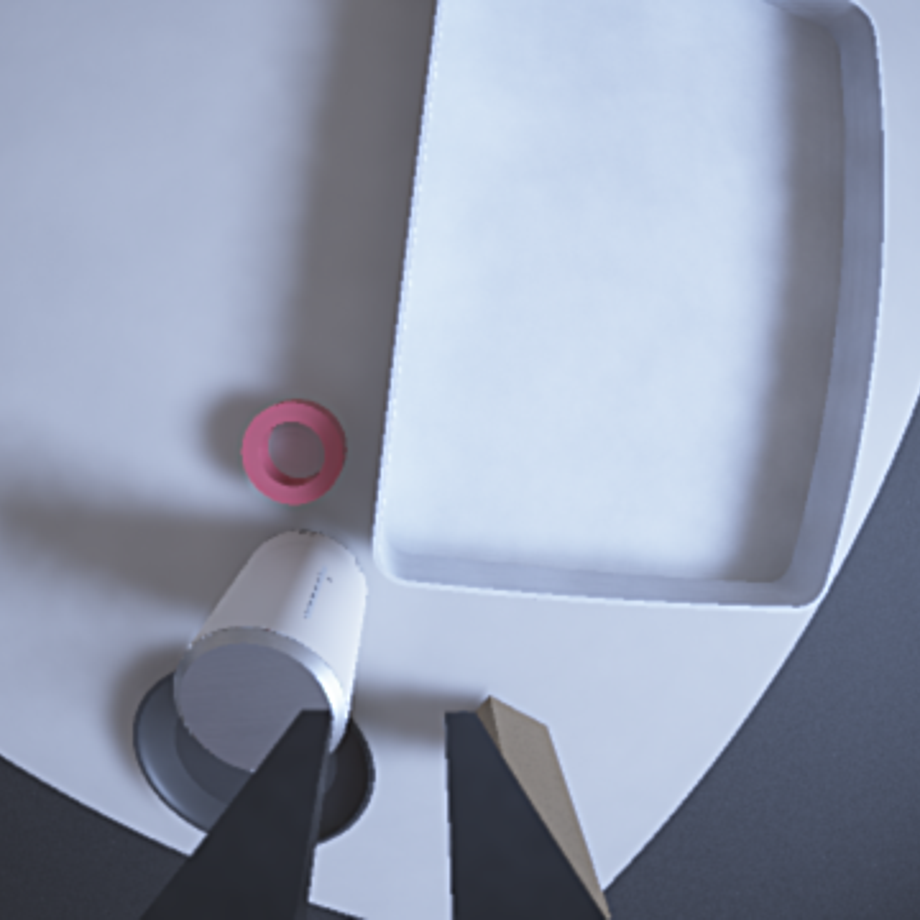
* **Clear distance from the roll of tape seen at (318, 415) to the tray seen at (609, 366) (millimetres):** 19
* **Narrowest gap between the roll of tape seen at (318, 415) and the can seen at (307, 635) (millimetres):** 18
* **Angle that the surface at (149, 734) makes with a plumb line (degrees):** 58
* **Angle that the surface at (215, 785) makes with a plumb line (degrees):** 88
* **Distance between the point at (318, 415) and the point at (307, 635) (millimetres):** 113
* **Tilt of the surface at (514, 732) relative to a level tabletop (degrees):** 90
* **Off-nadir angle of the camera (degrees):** 12
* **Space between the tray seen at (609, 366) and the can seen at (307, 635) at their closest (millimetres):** 16
